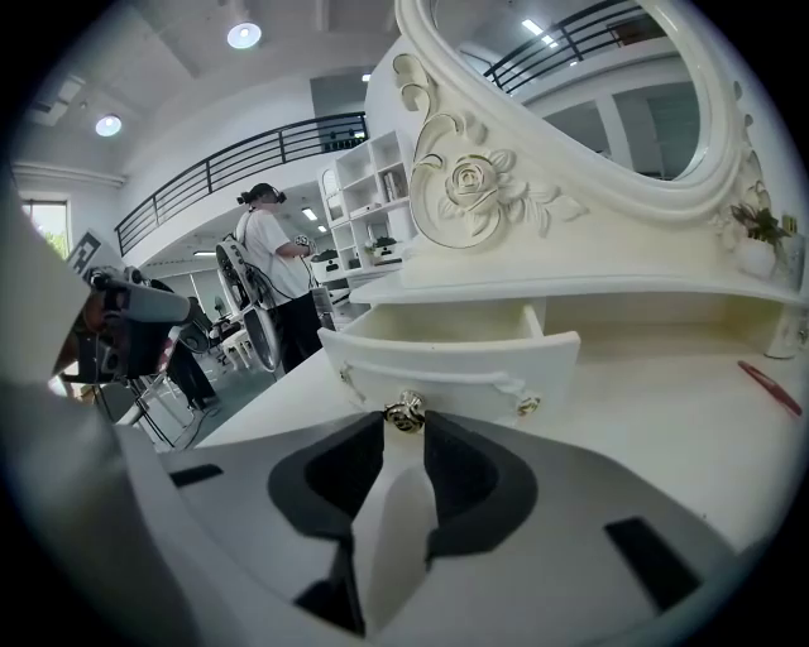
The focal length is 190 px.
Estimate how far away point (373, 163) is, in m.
1.364
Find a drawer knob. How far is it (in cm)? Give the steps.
Location: (405, 413)
Opposite edges: (397, 427), (417, 394)
Span in pixels = sqrt((417 - 397)^2 + (427 - 394)^2) = 39 px
Real span: about 2.0 cm
Distance from the camera = focal length * real span / span in pixels = 190 * 2.0 / 39 = 9.7 cm
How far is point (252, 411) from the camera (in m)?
0.175
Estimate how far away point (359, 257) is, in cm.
187.2
